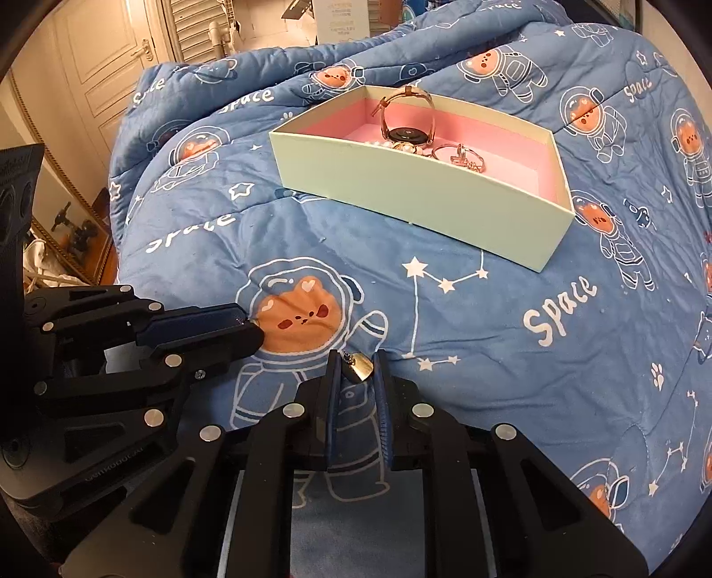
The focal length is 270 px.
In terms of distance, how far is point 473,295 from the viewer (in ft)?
0.441

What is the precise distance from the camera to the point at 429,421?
7.3cm

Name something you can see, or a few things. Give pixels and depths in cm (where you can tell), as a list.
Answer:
- quilt (534,356): 11.3 cm
- white door (111,67)
- box (401,187): 14.9 cm

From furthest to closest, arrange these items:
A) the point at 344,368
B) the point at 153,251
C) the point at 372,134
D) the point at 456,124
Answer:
the point at 372,134
the point at 456,124
the point at 153,251
the point at 344,368

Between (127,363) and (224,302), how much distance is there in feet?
0.240

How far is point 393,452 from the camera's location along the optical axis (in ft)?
0.220

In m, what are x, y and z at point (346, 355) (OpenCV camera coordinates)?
(-0.004, 0.030, 0.119)

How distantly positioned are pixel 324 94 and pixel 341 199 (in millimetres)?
214

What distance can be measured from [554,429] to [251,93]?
426mm

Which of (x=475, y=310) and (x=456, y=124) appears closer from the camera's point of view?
(x=475, y=310)

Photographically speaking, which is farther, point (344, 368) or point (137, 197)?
point (137, 197)

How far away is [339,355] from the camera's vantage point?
0.377 ft

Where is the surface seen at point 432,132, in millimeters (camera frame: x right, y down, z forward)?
(71, -142, 217)

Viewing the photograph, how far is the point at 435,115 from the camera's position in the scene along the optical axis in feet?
0.740

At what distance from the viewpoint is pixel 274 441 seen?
0.064 meters

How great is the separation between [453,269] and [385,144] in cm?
14.5

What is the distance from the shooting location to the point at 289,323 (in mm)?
130

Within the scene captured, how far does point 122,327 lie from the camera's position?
94 mm
